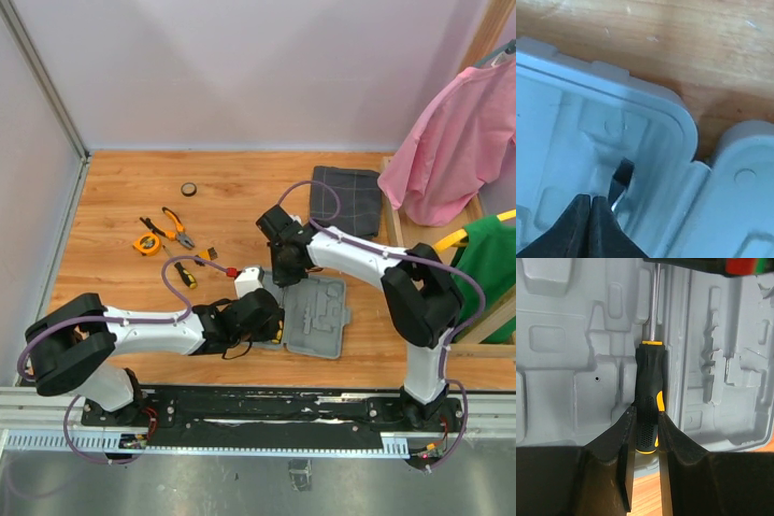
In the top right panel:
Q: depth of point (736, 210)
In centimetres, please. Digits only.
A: 16.7
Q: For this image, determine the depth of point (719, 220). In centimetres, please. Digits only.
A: 17.0
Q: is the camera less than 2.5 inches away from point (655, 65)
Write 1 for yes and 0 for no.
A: 0
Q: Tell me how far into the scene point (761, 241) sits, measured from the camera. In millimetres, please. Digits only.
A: 174
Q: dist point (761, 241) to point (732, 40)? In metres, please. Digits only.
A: 0.083
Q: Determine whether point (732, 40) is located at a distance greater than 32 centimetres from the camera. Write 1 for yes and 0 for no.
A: 0
